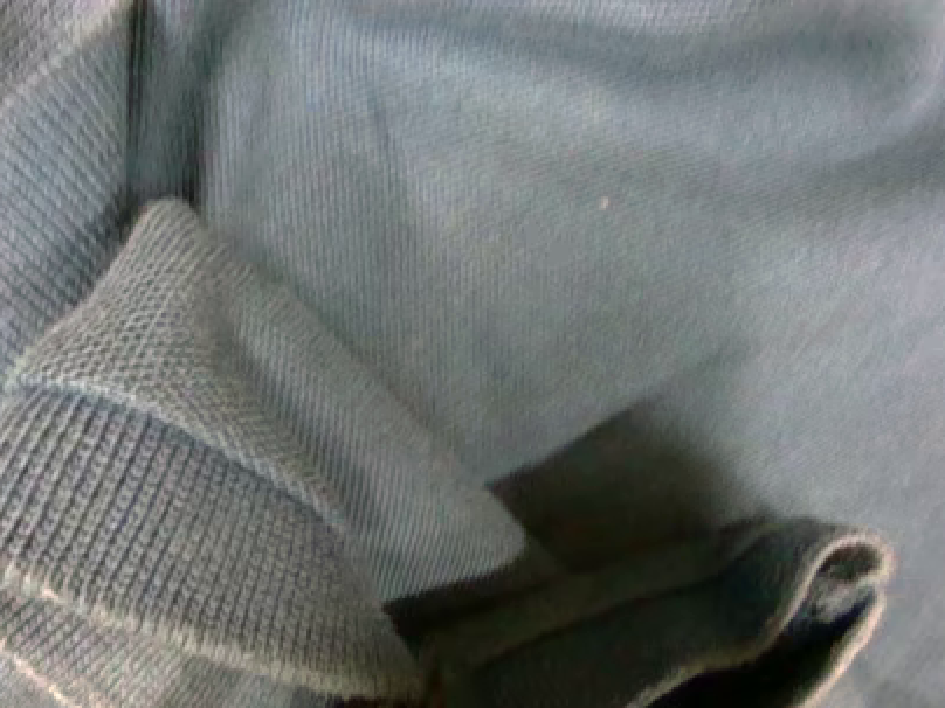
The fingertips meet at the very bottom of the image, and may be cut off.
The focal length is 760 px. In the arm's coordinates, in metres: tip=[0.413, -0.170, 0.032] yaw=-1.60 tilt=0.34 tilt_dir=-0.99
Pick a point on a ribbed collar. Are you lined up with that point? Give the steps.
Ribbed collar: pixel (141, 515)
Spot straight below the gripper: (369, 595)
Gap right in the picture ≈ -0.031 m
Gap up in the picture ≈ 0.025 m
Picture right, in the arm's axes = (cos(yaw), sin(yaw)) = (cos(-1.60), sin(-1.60)) = (-0.029, -1.000)
Picture up, in the arm's axes = (-sin(yaw), cos(yaw)) = (1.000, -0.029)
Move = gap right × picture right + gap up × picture up = -0.031 × (-0.029, -1.000) + 0.025 × (1.000, -0.029) = (0.026, 0.030) m
New position = tip + move = (0.413, -0.170) + (0.026, 0.030) = (0.439, -0.140) m
Distance to move = √(0.026² + 0.030²) = 0.040 m
Lined up (within 0.02 m)? 0.040 ≥ 0.02, so no
